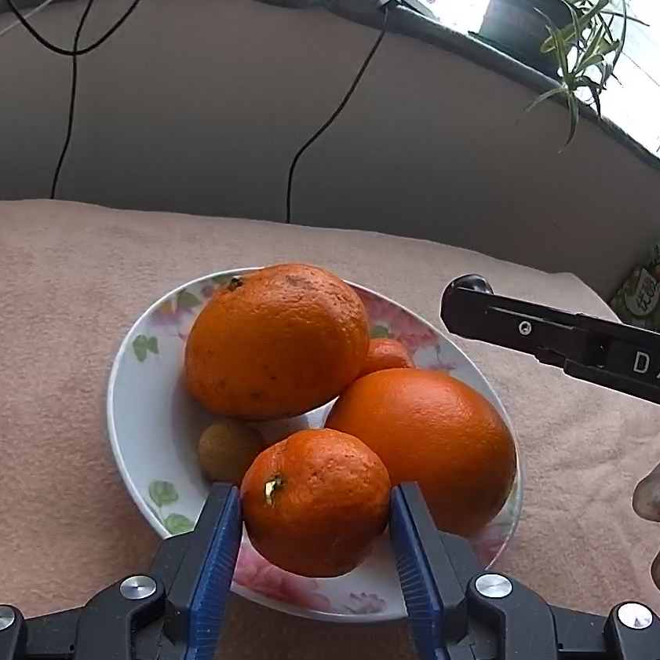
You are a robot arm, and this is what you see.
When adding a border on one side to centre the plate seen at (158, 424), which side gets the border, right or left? left
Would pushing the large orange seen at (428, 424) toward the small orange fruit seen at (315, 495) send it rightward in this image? no
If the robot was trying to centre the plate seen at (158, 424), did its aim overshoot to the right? yes
